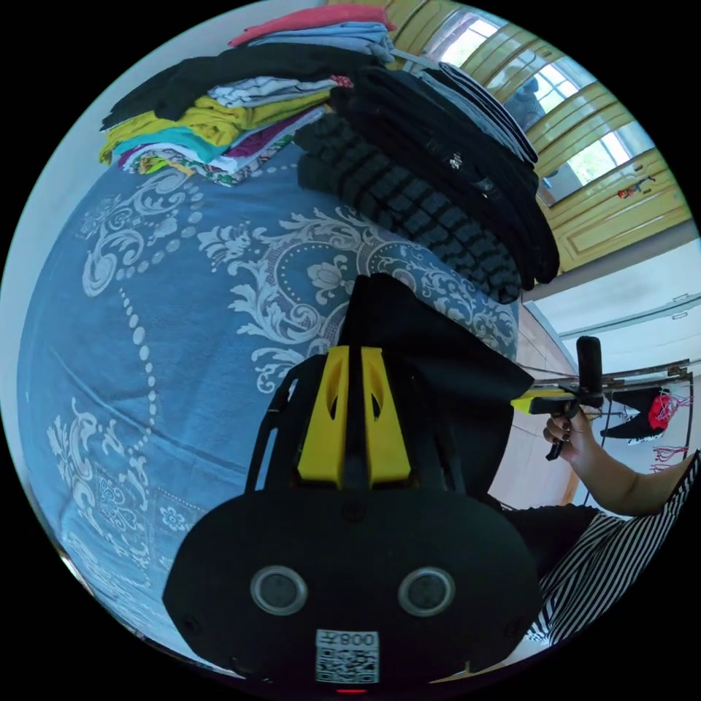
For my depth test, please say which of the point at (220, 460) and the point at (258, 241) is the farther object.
the point at (258, 241)
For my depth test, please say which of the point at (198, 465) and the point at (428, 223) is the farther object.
the point at (428, 223)
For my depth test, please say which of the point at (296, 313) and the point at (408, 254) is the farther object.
the point at (408, 254)
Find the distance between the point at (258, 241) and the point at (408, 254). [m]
approx. 0.220 m
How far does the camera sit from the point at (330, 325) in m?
approx. 0.245 m
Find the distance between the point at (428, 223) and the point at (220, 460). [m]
approx. 0.413 m
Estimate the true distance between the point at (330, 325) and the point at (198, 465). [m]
approx. 0.237 m
